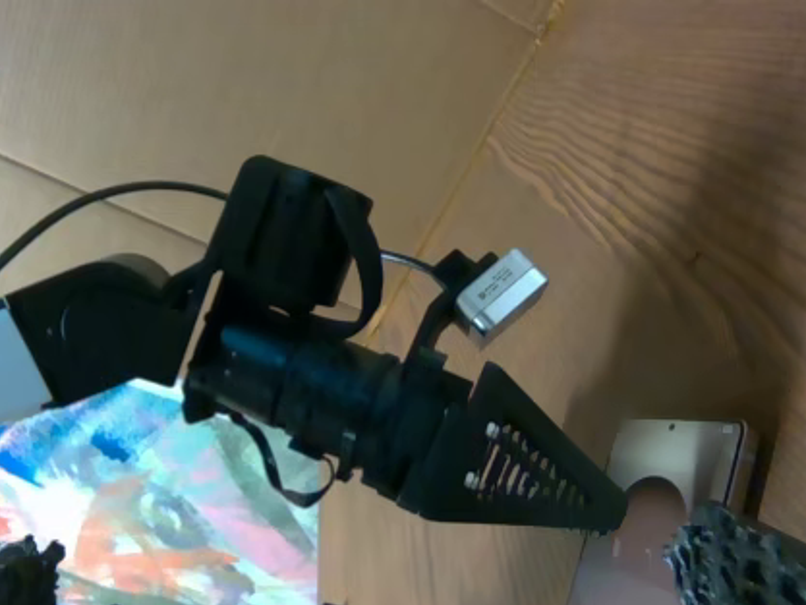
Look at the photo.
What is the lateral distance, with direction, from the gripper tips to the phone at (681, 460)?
Centering the tool tip on the phone at (681, 460) calls for a sideways translation of 14.6 cm right.

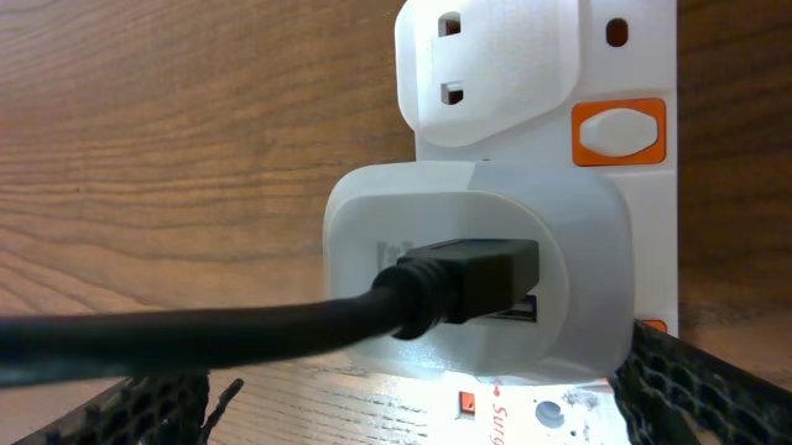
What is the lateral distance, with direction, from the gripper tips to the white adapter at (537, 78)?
Centering the tool tip on the white adapter at (537, 78) calls for a sideways translation of 3.6 cm right.

